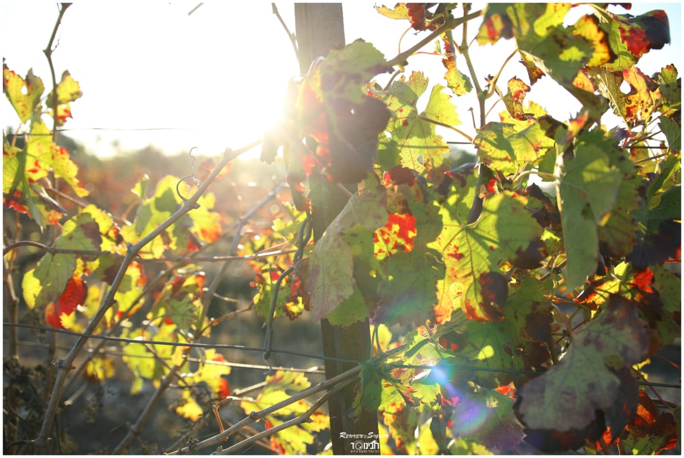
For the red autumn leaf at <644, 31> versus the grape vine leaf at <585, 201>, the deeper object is the red autumn leaf.
